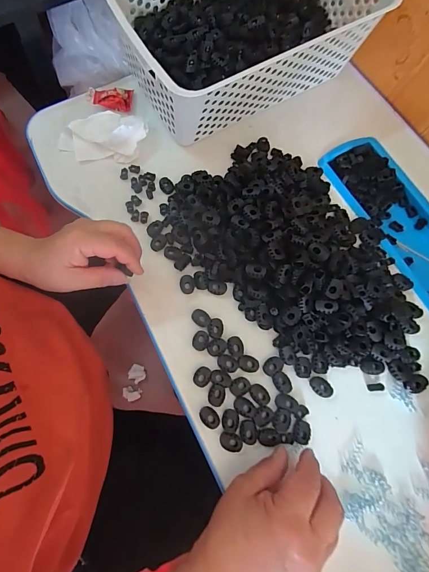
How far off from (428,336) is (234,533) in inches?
11.43

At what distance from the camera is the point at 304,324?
389 millimetres

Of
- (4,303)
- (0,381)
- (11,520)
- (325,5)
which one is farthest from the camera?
(325,5)

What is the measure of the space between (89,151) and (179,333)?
0.271 meters

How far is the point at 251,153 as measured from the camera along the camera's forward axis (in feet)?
1.480

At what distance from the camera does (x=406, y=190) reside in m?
0.484

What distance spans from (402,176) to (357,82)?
0.154 m

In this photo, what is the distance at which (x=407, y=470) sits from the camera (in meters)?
0.400

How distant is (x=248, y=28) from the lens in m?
0.408

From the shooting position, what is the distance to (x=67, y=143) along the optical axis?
41.9 cm

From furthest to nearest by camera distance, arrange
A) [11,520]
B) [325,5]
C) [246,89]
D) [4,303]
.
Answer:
[325,5]
[246,89]
[4,303]
[11,520]

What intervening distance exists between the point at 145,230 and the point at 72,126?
0.604 ft

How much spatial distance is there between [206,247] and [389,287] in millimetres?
216

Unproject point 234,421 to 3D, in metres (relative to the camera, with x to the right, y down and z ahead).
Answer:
(0.011, 0.134, 0.370)

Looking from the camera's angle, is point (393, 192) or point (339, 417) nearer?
point (339, 417)

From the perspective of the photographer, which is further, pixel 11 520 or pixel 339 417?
pixel 339 417

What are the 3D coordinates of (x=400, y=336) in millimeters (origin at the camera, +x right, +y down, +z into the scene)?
(188, 47, 414)

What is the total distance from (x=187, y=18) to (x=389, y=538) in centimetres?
60.8

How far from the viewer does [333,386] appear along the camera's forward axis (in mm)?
401

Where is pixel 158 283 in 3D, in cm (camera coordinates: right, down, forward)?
(-7.3, -0.7, 39.5)

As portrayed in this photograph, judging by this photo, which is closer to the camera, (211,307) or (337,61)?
(211,307)

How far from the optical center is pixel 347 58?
0.464 m

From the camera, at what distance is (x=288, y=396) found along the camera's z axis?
0.386 m
